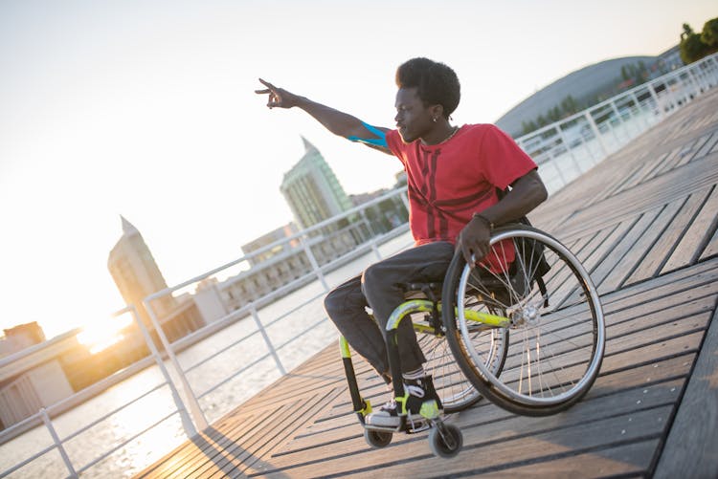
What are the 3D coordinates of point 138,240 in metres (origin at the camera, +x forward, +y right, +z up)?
(73.06, -31.52, -0.14)

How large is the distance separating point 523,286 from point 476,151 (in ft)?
1.18

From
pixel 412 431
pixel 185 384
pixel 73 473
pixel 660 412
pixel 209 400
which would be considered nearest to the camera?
pixel 660 412

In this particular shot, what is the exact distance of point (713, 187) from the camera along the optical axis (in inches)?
116

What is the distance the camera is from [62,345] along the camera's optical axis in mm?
2652

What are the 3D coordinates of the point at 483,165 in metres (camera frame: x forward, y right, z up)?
(1.25, 0.30, 0.18)

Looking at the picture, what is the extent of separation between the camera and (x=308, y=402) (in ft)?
7.95

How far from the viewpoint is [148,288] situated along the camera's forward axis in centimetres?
7194

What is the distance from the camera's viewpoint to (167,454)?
2.58 metres

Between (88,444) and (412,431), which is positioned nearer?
(412,431)

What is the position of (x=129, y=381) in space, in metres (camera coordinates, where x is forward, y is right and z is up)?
(50.16, -22.48, -13.99)

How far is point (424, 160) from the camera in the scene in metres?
1.34

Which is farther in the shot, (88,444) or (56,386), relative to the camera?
(56,386)

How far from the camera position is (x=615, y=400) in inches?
45.4

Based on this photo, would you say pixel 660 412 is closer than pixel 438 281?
Yes

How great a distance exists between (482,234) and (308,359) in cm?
274

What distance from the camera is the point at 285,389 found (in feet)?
9.77

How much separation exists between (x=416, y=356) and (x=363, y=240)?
7087cm

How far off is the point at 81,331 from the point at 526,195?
243 cm

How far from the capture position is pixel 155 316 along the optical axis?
2883 millimetres

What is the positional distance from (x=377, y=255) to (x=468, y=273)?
3.56 m

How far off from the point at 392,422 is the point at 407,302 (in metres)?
0.29

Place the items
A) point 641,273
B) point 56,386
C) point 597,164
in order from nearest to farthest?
point 641,273, point 597,164, point 56,386
